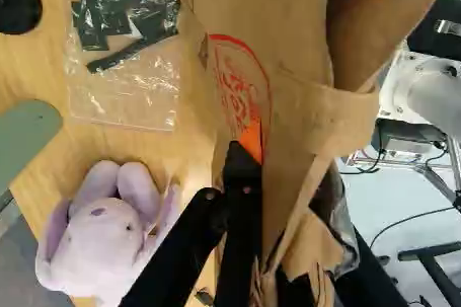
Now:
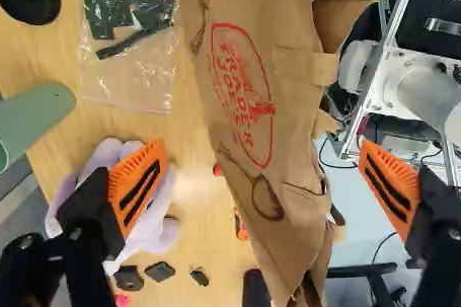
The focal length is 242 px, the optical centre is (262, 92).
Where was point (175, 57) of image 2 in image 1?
[180, 69]
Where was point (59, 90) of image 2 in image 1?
[43, 111]
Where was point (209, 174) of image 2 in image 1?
hidden
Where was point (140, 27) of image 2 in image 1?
[139, 36]
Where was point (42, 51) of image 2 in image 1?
[20, 65]
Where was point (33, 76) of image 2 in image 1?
[12, 95]
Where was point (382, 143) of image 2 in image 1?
[386, 147]
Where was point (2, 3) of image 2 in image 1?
out of view
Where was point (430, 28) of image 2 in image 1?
[439, 31]
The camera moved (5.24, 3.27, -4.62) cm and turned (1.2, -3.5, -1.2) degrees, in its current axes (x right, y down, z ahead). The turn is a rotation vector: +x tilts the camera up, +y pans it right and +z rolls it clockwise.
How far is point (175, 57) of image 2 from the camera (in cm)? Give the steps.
In image 1: (180, 69)
Lens distortion: small
With the camera's turn undone = (180, 69) rotated by (-1.2, 3.5, 1.2) degrees = (197, 73)
Disparity in x = 197 - 175 = 22 px
Pixels from centre = 197 - 262 = -65 px
Depth = (focal length * move right - pixels from centre * move ahead) / disparity = (242 * 5.24 - (-65) * (-4.62)) / 22 = (1268.08 - 300.3) / 22 = 967.78 / 22 = 44.0 cm
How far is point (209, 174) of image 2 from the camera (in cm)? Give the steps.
In image 1: hidden, so can't triangulate
Depth: about 55.9 cm
